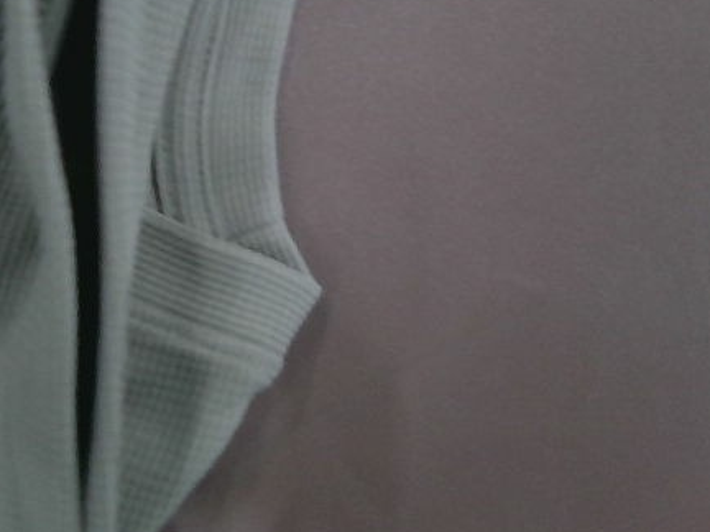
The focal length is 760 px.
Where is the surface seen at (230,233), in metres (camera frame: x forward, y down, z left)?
(0.169, -0.007, 0.028)

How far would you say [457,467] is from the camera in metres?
0.19

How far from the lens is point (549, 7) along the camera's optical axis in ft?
0.67

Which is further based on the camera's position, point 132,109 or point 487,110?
point 487,110

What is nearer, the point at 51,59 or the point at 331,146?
the point at 51,59

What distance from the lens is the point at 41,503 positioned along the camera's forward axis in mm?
148

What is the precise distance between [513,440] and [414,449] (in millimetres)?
28

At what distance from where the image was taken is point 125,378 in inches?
6.25

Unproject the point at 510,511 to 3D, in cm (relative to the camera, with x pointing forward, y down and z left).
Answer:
(19.9, 6.2, -3.9)

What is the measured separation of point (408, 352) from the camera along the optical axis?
18.8cm

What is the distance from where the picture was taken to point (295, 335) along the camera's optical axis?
176 millimetres

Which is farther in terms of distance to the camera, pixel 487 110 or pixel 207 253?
pixel 487 110

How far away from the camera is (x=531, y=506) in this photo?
20.2cm

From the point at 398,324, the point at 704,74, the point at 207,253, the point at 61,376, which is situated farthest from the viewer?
the point at 704,74

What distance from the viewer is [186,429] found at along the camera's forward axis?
0.16m

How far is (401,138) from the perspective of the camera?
187 mm

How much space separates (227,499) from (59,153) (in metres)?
0.08

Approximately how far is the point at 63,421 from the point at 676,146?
0.18 m

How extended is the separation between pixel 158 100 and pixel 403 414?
9.4 centimetres

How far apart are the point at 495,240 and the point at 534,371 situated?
0.04m

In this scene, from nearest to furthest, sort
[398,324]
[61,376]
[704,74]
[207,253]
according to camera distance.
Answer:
[61,376], [207,253], [398,324], [704,74]

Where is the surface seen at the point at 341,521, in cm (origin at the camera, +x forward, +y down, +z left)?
(18.1, 6.0, 0.3)

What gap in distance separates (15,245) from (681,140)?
180 mm
